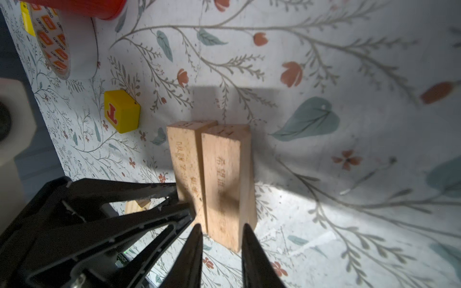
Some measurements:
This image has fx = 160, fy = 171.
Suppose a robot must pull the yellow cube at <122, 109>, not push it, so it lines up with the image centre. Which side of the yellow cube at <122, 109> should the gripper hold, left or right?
right
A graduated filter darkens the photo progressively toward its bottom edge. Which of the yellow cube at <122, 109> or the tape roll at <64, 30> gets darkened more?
the yellow cube
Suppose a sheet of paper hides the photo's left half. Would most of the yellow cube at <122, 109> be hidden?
yes
